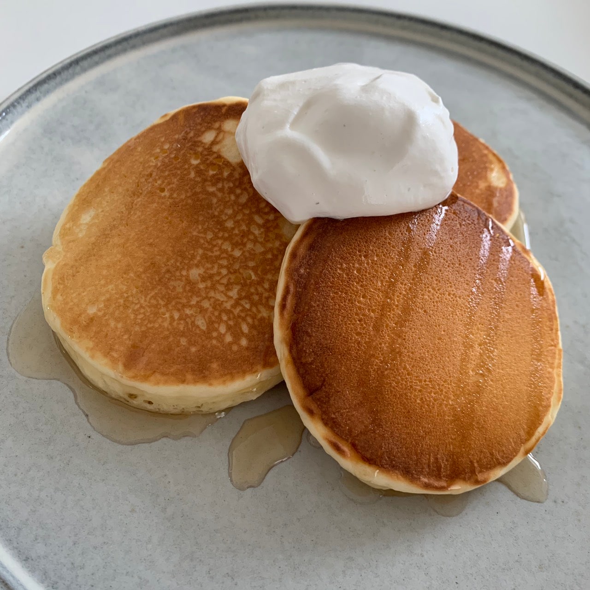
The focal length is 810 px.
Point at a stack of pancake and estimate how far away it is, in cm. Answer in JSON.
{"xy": [343, 306], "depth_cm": 24.6}
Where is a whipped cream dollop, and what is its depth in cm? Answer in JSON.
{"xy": [347, 143], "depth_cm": 24.8}
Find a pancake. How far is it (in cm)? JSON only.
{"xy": [169, 269], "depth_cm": 25.3}
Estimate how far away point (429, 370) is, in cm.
24.3
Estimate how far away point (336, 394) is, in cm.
23.8
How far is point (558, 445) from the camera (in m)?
0.256
